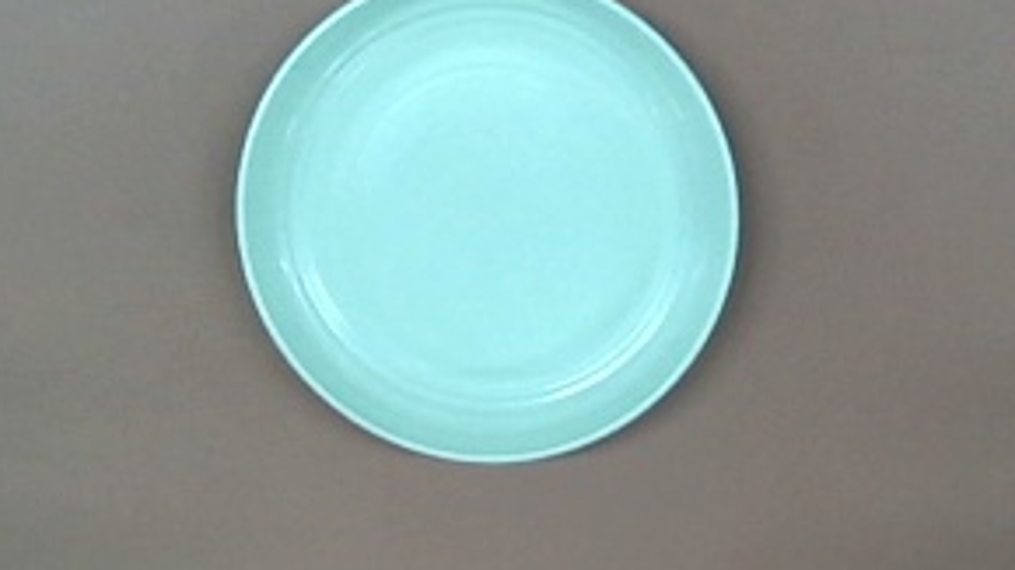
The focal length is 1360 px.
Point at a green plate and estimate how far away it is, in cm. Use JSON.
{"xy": [488, 208], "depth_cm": 55.5}
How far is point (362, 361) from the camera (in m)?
0.56
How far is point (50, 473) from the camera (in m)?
0.59
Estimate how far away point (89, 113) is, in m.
0.56
